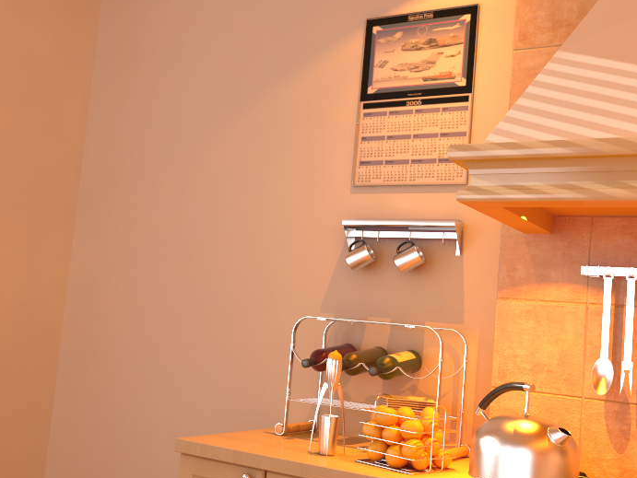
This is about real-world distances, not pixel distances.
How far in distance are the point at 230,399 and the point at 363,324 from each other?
61 cm

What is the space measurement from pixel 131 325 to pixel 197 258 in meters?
0.42

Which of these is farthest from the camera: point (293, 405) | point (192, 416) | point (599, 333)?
point (192, 416)

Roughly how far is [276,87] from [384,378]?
1229 mm

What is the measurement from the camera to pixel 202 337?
3.09 meters

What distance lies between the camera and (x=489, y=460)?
5.89 feet

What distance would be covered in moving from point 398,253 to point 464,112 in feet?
1.67

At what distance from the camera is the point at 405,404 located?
7.80ft

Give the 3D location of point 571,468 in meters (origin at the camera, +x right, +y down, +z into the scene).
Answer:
(0.55, 0.50, 1.78)

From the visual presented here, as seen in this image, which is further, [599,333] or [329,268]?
[329,268]

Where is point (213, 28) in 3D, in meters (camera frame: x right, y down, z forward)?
(-0.42, -0.85, 3.28)

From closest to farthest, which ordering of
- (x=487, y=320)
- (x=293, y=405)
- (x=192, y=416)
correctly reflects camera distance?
(x=487, y=320)
(x=293, y=405)
(x=192, y=416)

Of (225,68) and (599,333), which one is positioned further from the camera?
(225,68)

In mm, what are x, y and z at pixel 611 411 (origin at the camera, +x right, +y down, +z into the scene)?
(777, 457, 2178)

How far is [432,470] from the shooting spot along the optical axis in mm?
2161

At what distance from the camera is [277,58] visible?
10.2 feet

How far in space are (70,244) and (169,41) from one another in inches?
37.9

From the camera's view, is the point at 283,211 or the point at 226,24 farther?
the point at 226,24

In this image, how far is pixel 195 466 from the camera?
2.29m

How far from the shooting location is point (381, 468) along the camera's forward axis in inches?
83.3

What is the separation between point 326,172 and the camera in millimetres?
2912

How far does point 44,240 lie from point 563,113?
7.52 feet

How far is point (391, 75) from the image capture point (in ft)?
9.28
